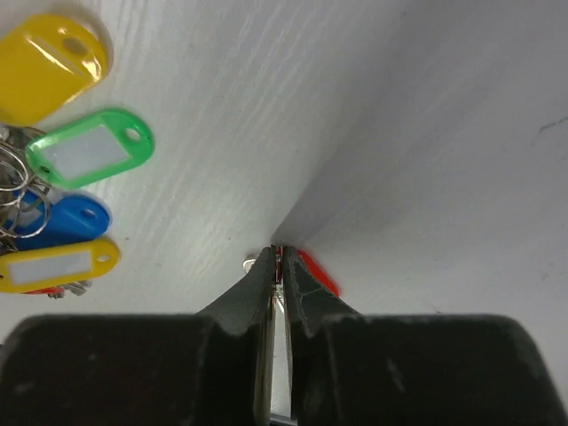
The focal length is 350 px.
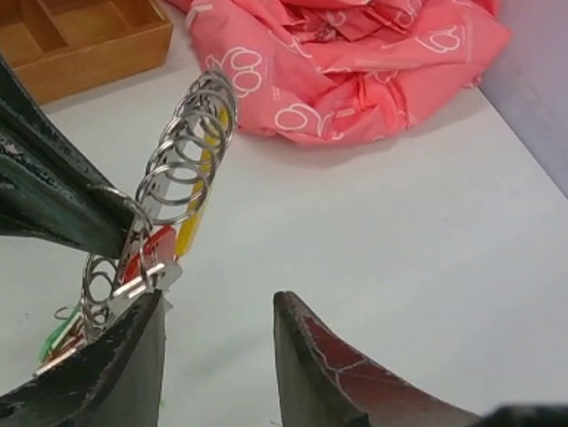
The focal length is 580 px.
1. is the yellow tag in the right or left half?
left
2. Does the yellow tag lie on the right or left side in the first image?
left
